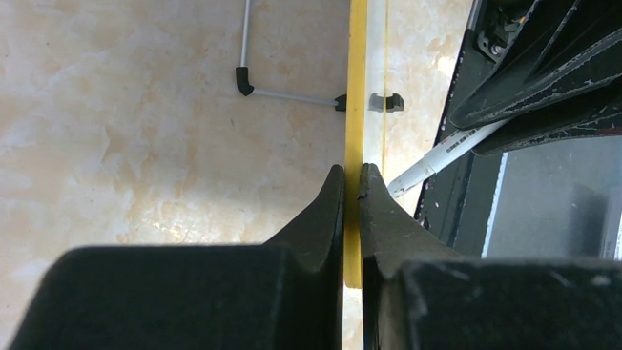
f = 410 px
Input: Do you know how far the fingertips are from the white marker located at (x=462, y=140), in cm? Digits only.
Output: 5.7
